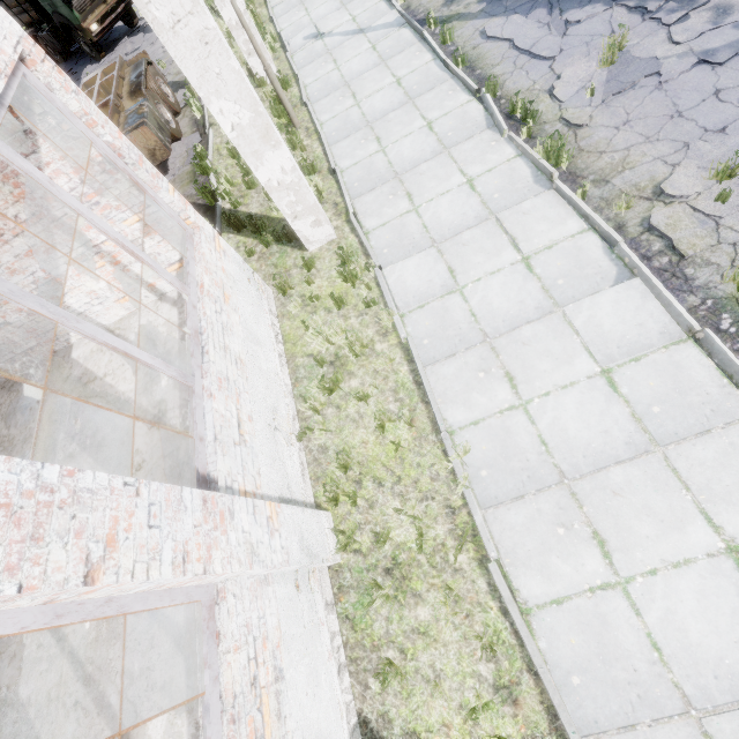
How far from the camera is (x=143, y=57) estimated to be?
1098 cm

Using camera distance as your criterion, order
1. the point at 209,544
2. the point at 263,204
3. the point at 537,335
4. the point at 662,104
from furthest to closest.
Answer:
the point at 263,204 → the point at 662,104 → the point at 537,335 → the point at 209,544

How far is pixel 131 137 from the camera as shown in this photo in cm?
873

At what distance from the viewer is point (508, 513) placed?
4172mm

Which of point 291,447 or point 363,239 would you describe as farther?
point 363,239

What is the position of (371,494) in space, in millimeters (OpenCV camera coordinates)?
(22, 1621, 4781)

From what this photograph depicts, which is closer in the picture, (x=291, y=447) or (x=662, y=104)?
(x=291, y=447)

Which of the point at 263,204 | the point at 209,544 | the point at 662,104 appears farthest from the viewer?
the point at 263,204

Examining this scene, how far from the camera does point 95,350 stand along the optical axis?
6055mm

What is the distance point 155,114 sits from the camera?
30.4 feet

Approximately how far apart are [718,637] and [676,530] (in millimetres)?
866

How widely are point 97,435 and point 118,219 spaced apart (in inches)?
117

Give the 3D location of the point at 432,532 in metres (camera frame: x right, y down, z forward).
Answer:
(0.74, 1.92, 4.35)

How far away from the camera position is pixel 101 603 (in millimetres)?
2178

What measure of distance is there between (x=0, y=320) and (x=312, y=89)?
340 inches

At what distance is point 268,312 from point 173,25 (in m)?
3.62

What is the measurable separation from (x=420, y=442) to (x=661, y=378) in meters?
2.85

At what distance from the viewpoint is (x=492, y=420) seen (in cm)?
464

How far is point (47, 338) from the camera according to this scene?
6.12 meters

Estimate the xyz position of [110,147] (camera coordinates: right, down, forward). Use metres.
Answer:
(-2.91, -2.50, 4.15)

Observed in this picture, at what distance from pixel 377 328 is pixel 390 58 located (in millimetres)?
7479

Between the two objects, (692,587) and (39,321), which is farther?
(39,321)

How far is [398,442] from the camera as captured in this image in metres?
4.84
